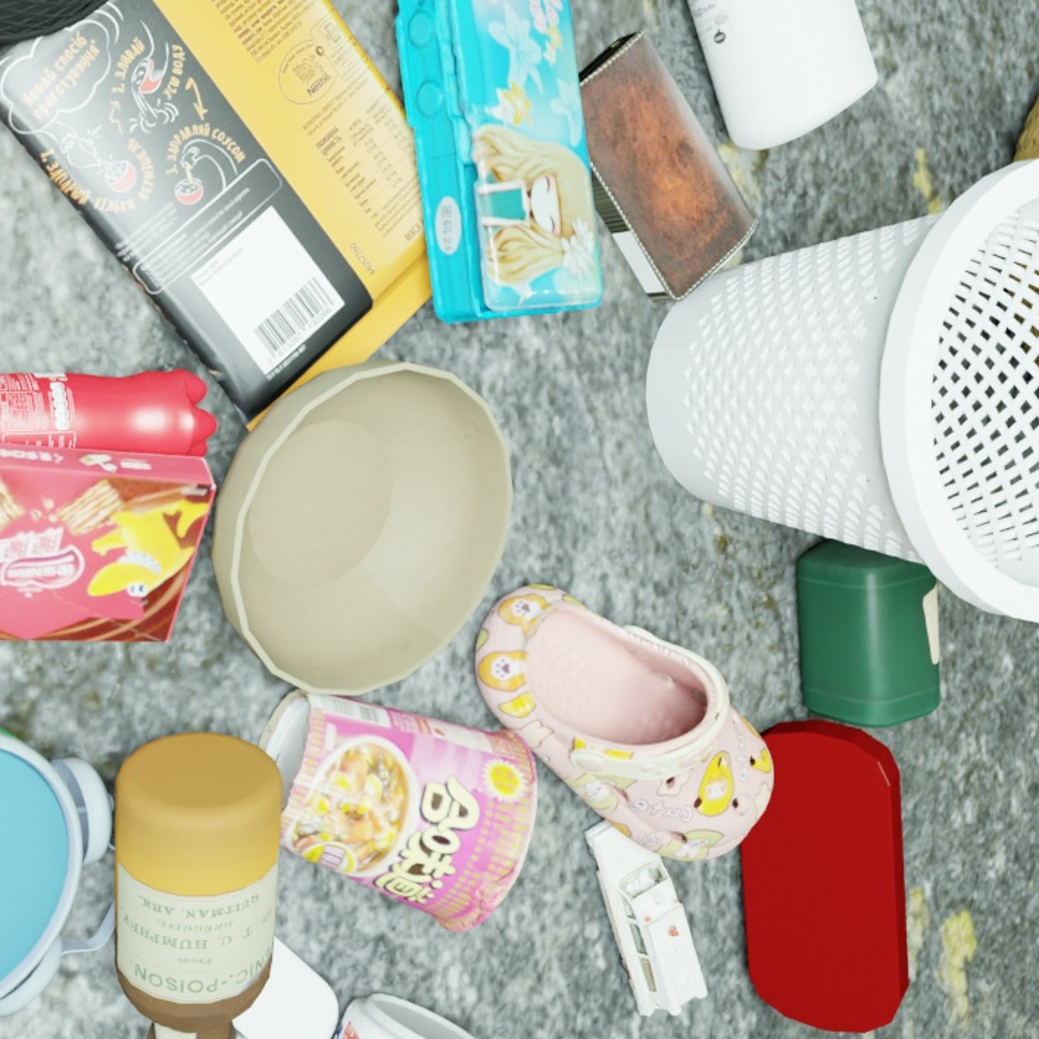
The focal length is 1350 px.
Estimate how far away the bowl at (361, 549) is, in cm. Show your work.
Edge pixels: (363, 363), (361, 694)
Physical size ≈ 14.8 cm
Apparent size = √((363 − 361)² + (694 − 363)²) = 331 px
Depth = focal length × physical size ÷ apparent size = 1350 × 14.8 ÷ 331 = 60.4 cm
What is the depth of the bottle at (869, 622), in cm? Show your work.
Edge pixels: (864, 548), (866, 728)
Physical size ≈ 10.0 cm
Apparent size = √((866 − 864)² + (728 − 548)²) = 180 px
Depth = focal length × physical size ÷ apparent size = 1350 × 10.0 ÷ 180 = 75.0 cm
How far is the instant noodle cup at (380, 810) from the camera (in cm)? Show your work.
Edge pixels: (259, 743), (536, 801)
Physical size ≈ 13.0 cm
Apparent size = √((536 − 259)² + (801 − 743)²) = 283 px
Depth = focal length × physical size ÷ apparent size = 1350 × 13.0 ÷ 283 = 62.0 cm
